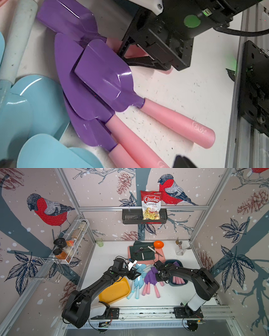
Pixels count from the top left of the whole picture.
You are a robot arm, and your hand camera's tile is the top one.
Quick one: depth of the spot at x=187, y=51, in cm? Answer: 24.4 centimetres
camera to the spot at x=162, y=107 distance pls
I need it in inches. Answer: 12.0 inches
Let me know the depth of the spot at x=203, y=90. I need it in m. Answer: 0.399 metres
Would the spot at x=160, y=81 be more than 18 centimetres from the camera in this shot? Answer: yep
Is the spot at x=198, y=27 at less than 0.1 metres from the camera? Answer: nope
